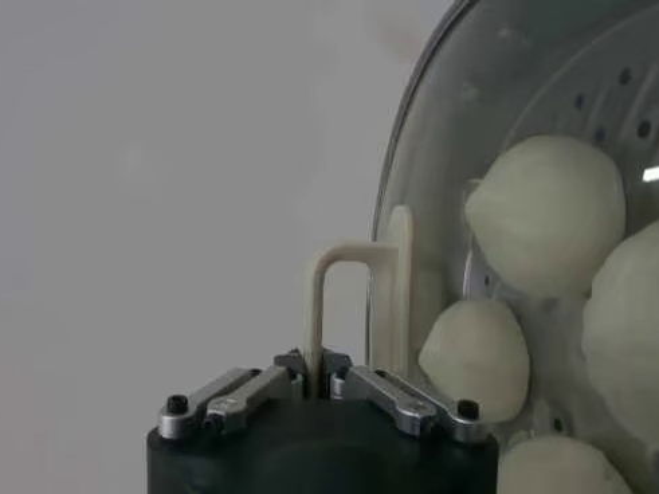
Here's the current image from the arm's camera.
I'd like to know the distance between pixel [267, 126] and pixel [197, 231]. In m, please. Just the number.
0.144
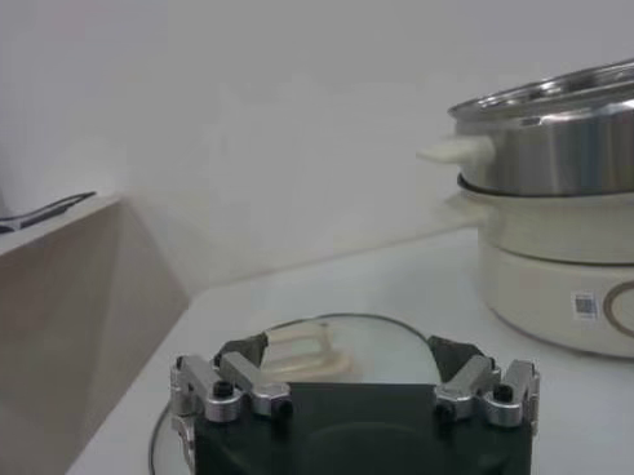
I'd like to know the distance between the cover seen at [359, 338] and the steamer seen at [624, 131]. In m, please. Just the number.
0.323
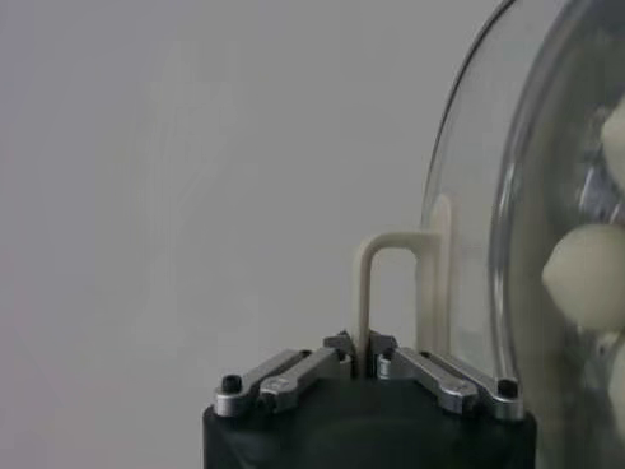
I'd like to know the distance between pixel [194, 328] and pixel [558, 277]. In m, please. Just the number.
0.426
